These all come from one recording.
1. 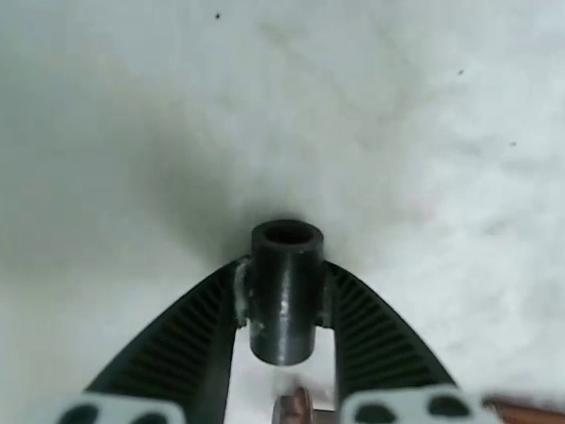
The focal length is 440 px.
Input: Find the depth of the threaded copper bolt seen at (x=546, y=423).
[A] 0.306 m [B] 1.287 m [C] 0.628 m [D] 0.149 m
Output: [D] 0.149 m
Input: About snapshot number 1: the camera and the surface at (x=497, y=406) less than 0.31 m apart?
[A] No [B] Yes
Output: [B] Yes
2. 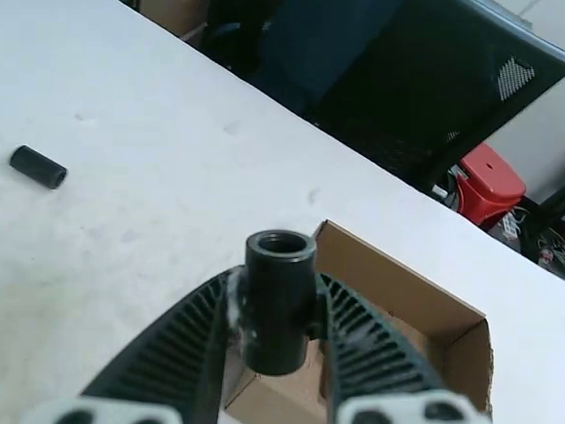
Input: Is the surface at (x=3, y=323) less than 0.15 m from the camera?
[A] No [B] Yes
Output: [A] No
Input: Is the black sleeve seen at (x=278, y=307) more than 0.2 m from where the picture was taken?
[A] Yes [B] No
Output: [B] No
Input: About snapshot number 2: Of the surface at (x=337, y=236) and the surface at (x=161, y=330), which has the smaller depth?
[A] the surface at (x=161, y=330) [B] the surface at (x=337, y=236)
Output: [A] the surface at (x=161, y=330)
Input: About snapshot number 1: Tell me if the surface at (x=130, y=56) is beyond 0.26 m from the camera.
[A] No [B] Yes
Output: [A] No
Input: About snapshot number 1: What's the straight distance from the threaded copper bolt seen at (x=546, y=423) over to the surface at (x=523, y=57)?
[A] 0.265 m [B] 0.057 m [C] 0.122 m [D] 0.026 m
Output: [C] 0.122 m
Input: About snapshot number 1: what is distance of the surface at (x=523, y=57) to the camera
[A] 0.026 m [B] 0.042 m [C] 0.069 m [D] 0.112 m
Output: [D] 0.112 m
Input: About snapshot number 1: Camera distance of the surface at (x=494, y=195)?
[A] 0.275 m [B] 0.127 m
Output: [B] 0.127 m
